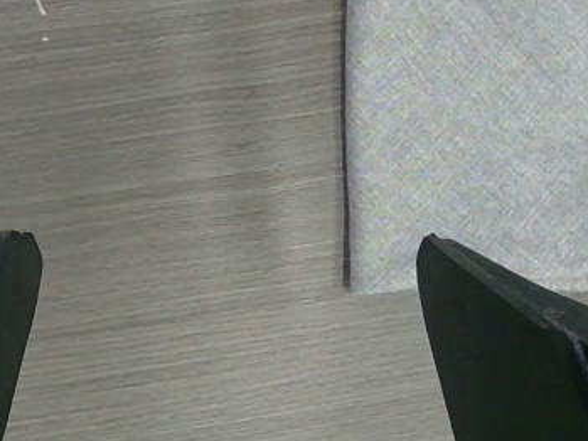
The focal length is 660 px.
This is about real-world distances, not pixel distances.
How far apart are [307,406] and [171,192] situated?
5.24 inches

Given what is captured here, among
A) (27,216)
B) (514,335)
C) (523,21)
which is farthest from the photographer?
(523,21)

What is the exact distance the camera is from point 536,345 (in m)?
0.10

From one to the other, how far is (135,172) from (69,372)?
0.357ft

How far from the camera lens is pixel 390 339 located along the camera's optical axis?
36.2 centimetres

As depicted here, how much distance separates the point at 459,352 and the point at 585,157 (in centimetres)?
28.2

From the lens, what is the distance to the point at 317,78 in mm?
353

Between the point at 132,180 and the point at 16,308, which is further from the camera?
the point at 132,180

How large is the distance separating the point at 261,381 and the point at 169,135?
0.452 feet

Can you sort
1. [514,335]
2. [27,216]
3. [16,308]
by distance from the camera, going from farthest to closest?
[27,216]
[16,308]
[514,335]

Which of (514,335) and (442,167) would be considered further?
(442,167)

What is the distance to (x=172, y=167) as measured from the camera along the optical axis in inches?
13.53

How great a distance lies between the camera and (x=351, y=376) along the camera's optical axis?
36.0 centimetres

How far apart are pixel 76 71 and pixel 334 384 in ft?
0.70

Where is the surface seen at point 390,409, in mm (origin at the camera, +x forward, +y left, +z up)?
(363, -50, -99)

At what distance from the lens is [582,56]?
37.1cm

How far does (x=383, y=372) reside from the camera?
0.36 m

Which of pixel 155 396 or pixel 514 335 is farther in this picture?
pixel 155 396

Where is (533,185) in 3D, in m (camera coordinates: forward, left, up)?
(0.368, -0.129, 0.019)

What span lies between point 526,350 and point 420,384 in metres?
0.28

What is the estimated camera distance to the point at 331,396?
0.36 meters

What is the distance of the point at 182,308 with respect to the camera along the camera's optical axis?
0.35 metres

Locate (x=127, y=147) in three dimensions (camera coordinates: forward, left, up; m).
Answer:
(0.340, 0.088, 0.038)
